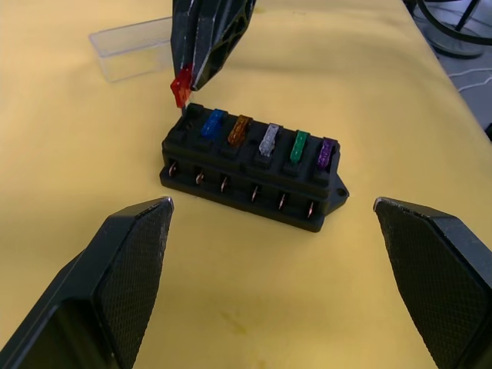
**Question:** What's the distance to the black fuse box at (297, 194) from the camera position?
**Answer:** 6.0 inches

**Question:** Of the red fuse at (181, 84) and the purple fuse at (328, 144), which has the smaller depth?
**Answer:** The red fuse

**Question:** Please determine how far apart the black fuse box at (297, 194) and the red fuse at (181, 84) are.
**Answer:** 3.0 inches

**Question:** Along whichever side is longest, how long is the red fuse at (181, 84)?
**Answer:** 0.7 inches

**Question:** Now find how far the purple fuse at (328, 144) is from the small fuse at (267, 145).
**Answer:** 1.3 inches

